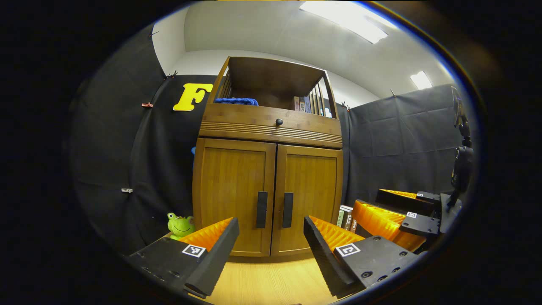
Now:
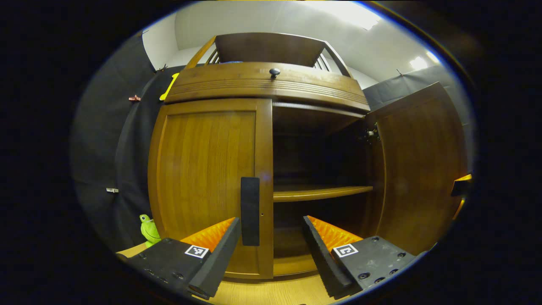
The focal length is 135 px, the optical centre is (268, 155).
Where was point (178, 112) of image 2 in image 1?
[213, 146]
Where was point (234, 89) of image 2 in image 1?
[252, 134]
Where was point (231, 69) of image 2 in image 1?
[248, 113]
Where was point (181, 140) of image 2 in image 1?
[218, 166]
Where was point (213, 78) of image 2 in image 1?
[236, 120]
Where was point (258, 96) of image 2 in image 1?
[267, 141]
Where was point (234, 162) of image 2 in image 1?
[252, 182]
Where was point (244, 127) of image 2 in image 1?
[259, 162]
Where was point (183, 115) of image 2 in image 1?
[218, 149]
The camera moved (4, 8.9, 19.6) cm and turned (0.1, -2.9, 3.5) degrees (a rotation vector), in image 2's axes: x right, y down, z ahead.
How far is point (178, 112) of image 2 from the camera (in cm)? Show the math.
In image 1: (213, 146)
Lens distortion: too large to triangulate
Depth by eye ≈ 24.4 cm
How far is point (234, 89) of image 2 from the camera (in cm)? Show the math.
In image 1: (252, 134)
Lens distortion: too large to triangulate
Depth by eye ≈ 26.5 cm
